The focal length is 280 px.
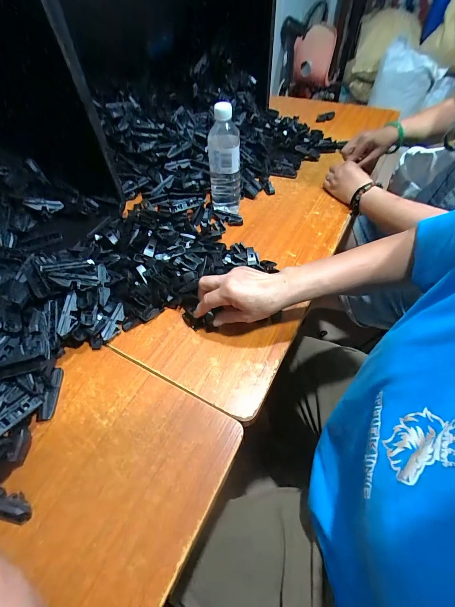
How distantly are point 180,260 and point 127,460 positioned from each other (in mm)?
310

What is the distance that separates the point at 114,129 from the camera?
74.5 centimetres

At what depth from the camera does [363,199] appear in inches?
24.61

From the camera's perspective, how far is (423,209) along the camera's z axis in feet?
1.783

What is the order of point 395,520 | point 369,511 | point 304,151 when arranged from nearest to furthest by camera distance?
point 395,520 → point 369,511 → point 304,151

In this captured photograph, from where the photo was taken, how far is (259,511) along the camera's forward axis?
0.452 meters

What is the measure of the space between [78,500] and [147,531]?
8.8 centimetres

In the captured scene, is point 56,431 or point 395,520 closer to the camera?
point 395,520

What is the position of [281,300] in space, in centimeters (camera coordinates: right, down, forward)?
(7.5, -0.4, 38.7)

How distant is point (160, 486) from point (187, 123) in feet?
2.994

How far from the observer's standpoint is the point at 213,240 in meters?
0.587

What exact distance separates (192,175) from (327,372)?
1.817 ft

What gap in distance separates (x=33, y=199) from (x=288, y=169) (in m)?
0.628

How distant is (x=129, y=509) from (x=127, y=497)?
1.1cm

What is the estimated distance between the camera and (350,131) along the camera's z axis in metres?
1.074

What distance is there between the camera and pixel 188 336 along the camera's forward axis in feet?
1.473

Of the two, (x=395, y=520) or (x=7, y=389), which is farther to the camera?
(x=7, y=389)

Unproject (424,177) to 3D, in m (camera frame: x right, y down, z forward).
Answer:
(0.752, -0.480, 1.068)

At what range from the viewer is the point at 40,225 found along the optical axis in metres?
0.594

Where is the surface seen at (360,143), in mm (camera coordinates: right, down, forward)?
(343, -412, 725)

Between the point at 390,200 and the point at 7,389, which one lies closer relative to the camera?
the point at 7,389

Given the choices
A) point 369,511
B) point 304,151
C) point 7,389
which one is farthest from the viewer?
point 304,151

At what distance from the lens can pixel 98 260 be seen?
0.517 m
